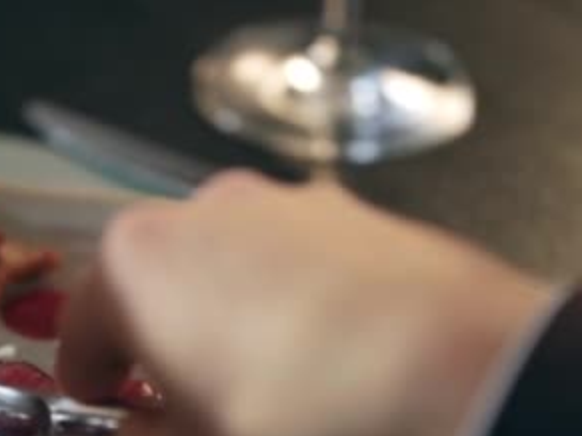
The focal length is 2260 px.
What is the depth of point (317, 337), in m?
0.499
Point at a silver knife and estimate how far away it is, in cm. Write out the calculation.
Pixel: (117, 151)
Edge pixels: (23, 113), (201, 183)
Apparent size = √((201 − 23)² + (183 − 113)²) = 191 px
Real size ≈ 7.0 cm
Depth = focal length × real size ÷ apparent size = 2260 × 7.0 ÷ 191 = 82.8 cm
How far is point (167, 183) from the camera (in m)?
0.791
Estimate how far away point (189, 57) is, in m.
1.117
